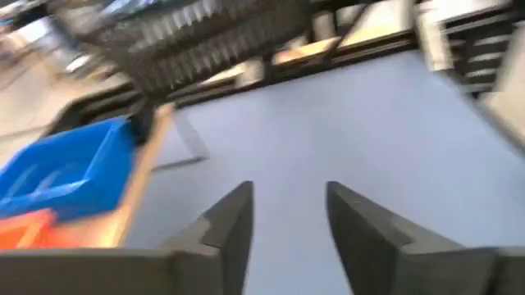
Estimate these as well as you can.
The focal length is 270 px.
For the next grasp on the blue basket @ (64, 175), shift left or shift right? Answer: Left
how far ahead of the gripper tips is the blue basket @ (64, 175) along its axis
Roughly is fine. Answer: Roughly 23 centimetres
